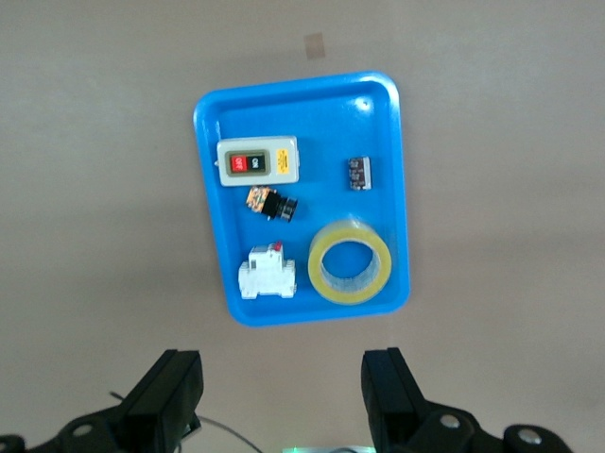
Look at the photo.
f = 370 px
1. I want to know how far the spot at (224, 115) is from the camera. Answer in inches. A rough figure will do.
About 19 in.
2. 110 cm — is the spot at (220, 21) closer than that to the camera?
yes
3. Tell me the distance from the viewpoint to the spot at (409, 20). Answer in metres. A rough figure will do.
0.46 m or so.
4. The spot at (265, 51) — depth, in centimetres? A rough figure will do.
Around 47 cm.
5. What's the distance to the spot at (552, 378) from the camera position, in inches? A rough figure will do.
It's roughly 23 in from the lens.
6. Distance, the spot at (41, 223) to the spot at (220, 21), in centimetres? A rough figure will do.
Roughly 38 cm in a straight line.
